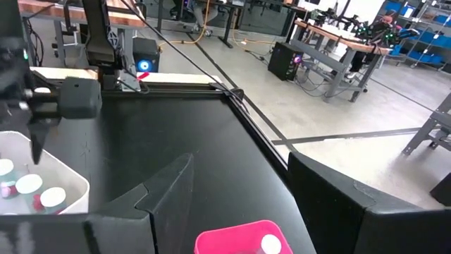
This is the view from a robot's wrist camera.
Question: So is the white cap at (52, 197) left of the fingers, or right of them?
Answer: left

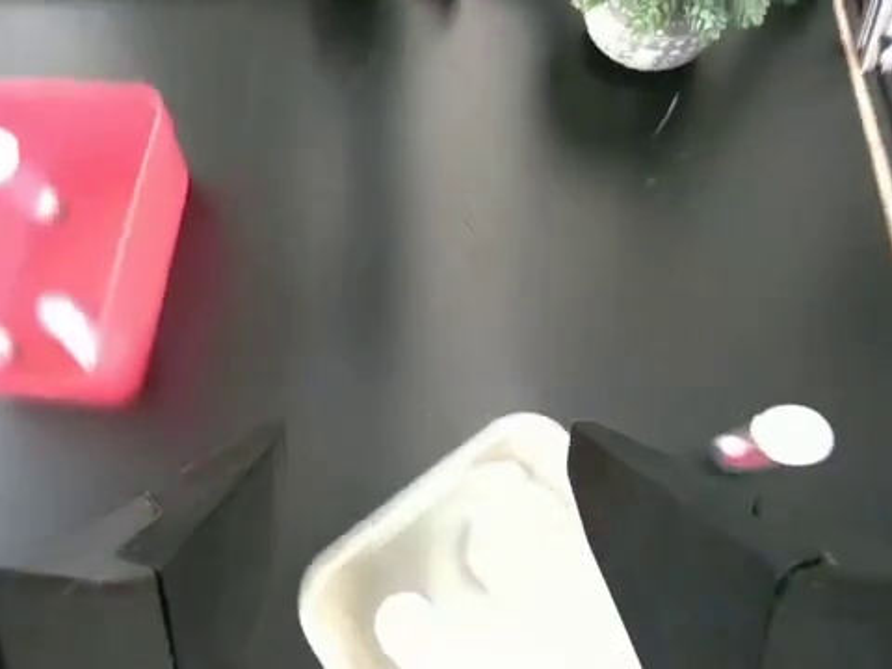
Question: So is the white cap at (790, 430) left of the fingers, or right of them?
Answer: right

